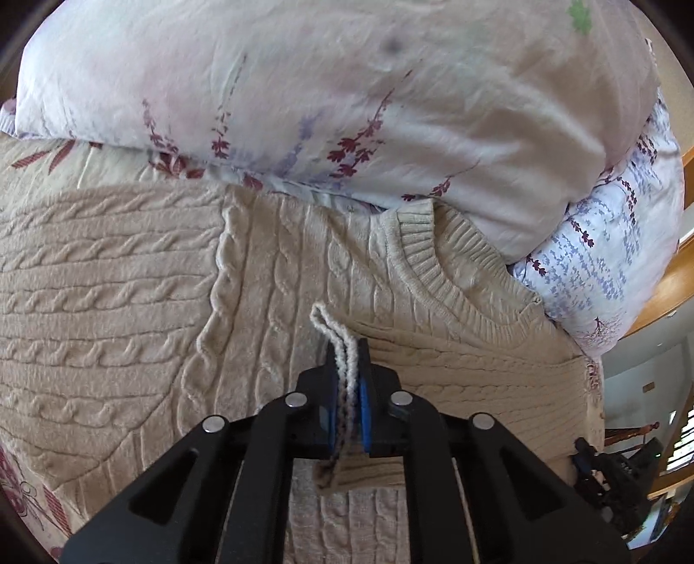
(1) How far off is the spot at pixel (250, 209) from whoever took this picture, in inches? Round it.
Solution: Looks like 5 inches.
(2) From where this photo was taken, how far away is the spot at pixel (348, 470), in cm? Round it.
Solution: It's about 10 centimetres away.
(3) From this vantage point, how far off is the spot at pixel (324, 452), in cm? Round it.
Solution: I'd say 6 centimetres.
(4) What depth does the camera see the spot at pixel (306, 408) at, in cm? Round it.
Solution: Somewhere near 7 centimetres.
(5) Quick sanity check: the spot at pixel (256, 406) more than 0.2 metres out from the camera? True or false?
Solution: False.
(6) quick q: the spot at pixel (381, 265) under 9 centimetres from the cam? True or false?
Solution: False.
